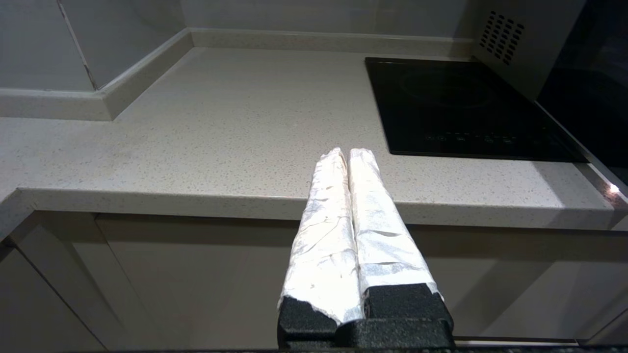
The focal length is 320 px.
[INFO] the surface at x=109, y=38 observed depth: 55 centimeters
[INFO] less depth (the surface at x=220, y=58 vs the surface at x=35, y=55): The surface at x=35, y=55
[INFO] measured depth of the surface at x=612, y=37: 46 centimeters
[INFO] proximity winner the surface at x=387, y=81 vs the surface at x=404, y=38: The surface at x=387, y=81
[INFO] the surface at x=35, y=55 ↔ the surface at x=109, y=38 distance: 11 centimeters
